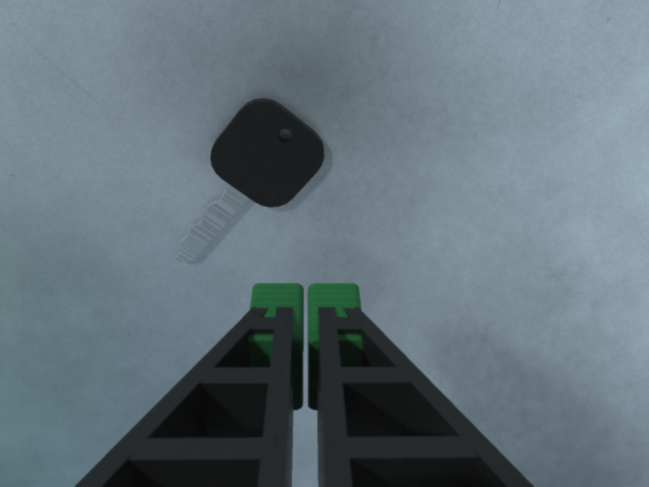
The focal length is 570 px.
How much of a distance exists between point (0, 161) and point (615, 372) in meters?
0.216

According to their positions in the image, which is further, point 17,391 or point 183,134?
point 17,391

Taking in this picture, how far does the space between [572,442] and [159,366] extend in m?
0.167

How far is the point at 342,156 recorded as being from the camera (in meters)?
0.159

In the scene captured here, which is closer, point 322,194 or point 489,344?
point 322,194

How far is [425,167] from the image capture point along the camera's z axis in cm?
16.2

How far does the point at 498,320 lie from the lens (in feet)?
0.635

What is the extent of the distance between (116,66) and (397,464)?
12.1 cm

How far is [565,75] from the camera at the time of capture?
0.149 metres

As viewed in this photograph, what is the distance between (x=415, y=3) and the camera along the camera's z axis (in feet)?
0.452

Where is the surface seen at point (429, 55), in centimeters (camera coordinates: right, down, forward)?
(2.7, -4.8, 14.5)

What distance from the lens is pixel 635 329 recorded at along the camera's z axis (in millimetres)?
198

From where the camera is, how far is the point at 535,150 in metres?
0.160

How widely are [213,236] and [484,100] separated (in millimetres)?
86

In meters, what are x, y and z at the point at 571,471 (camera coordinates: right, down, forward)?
(0.105, 0.097, 0.240)

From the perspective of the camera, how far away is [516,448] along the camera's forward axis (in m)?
0.231

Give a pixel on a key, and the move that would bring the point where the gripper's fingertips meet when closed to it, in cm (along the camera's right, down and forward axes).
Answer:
(256,167), offset (-1.5, -3.6, 4.3)

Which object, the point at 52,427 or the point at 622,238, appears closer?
the point at 622,238
